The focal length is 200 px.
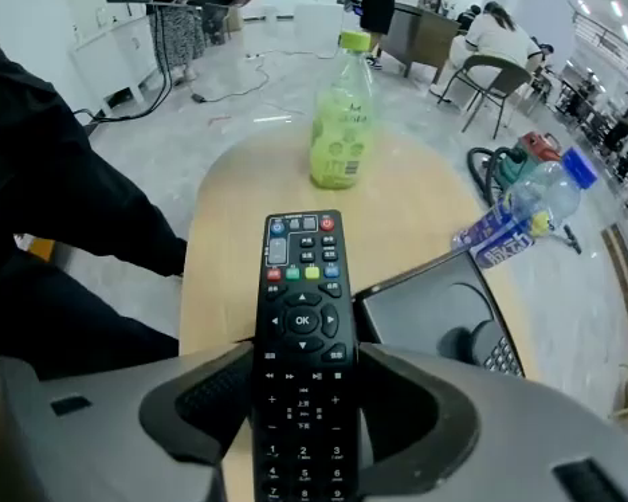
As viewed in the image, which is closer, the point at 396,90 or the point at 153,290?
the point at 153,290

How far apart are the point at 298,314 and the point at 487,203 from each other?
1.34 m

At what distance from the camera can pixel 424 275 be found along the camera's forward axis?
0.18m

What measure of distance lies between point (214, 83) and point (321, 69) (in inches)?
40.61

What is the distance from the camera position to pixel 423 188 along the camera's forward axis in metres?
0.33

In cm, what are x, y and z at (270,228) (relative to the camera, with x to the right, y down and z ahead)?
(-2.7, -1.4, 12.3)

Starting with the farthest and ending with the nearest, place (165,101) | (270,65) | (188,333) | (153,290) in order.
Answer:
(270,65) > (165,101) > (153,290) > (188,333)

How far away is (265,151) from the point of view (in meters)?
0.34

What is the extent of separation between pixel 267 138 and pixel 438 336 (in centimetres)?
40.7

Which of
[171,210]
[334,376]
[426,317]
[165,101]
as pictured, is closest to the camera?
[334,376]

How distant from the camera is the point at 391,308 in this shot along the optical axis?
167mm

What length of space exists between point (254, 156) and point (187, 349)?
0.32 metres

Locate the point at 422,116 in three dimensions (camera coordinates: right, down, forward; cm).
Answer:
(84.7, -103.2, 128.8)

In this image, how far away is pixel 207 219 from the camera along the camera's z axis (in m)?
0.27

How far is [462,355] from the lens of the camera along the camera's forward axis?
0.15 metres

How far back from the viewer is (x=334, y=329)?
0.341 ft

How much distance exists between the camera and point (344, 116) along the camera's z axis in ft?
0.64

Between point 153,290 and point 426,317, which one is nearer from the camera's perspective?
point 426,317

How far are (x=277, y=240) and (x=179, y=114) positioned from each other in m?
1.73

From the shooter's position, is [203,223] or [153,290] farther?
[153,290]

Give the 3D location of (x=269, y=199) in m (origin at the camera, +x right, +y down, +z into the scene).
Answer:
(-0.068, -0.078, 0.295)

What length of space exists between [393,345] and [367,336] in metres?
0.02

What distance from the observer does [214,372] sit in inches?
2.81
